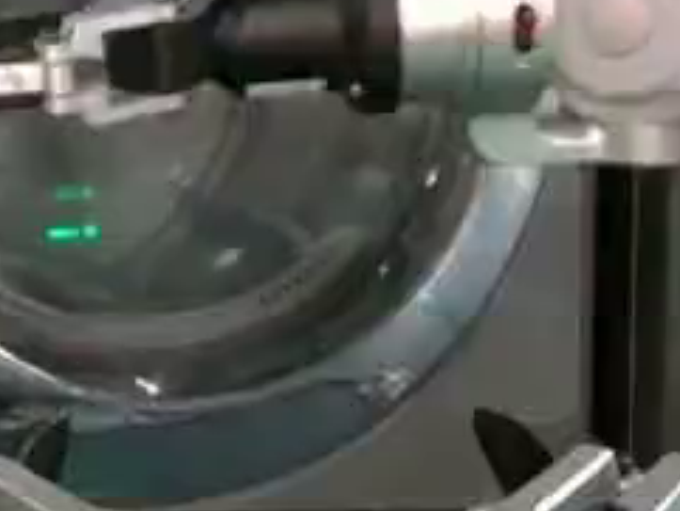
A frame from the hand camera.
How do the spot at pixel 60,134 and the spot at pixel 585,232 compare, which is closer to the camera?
The spot at pixel 60,134
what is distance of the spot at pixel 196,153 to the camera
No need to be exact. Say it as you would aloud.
Five hundred seventy-seven millimetres
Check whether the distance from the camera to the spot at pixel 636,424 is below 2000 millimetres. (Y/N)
Y
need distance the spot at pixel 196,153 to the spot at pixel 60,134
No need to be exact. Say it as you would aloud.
Eighty-six millimetres
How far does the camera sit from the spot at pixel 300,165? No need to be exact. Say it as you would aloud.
Six hundred millimetres
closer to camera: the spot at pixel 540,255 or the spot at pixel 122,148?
The spot at pixel 122,148
